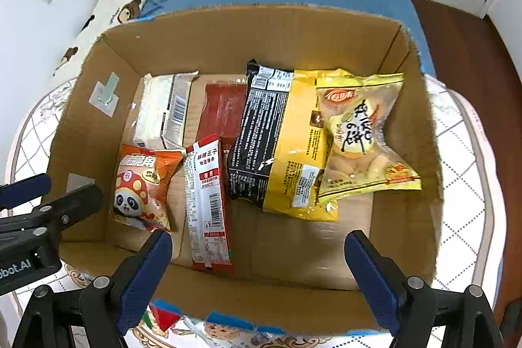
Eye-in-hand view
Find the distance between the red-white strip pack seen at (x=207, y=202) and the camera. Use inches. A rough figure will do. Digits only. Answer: 10
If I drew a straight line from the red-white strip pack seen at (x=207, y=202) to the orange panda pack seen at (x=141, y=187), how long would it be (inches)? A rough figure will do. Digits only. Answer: 3
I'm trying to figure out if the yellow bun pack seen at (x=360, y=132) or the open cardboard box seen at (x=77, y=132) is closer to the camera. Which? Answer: yellow bun pack
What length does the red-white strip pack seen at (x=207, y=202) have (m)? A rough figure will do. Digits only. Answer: 0.15
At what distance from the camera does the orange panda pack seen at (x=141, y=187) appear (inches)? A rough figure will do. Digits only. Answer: 10
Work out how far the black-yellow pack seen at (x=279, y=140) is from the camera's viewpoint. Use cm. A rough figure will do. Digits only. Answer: 25
